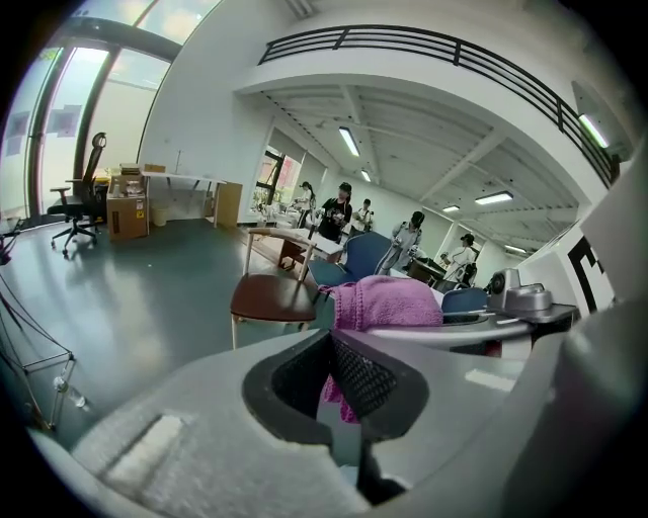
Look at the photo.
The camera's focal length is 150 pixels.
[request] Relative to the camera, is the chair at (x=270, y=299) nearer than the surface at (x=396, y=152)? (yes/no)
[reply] yes
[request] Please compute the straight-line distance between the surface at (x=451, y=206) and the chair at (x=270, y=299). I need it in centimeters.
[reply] 533.9 centimeters
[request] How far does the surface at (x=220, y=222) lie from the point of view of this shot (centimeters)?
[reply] 268.6 centimeters
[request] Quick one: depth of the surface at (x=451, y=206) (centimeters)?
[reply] 375.2 centimeters
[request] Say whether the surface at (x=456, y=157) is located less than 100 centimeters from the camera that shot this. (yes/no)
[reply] no
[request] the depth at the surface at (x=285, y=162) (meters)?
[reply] 3.871 meters
